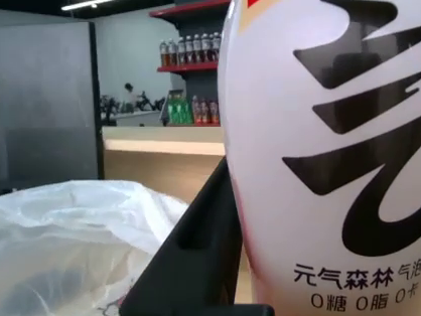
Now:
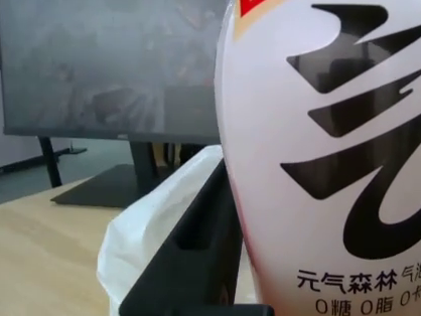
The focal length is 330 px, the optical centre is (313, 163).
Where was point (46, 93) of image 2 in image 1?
out of view
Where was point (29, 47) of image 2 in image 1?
out of view
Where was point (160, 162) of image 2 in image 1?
hidden
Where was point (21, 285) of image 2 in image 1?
out of view
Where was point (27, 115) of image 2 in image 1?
out of view
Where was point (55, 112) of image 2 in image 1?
out of view
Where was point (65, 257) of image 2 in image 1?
out of view
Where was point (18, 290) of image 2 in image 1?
out of view
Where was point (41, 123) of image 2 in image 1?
out of view
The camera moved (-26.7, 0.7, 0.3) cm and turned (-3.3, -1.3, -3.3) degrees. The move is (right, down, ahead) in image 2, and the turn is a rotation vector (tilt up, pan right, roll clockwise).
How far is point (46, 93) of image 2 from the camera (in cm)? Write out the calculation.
Same point in image 1: out of view, so can't triangulate
Depth by eye ≈ 62.7 cm
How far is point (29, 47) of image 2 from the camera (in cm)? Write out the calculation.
Same point in image 1: out of view, so can't triangulate
Depth by eye ≈ 61.9 cm
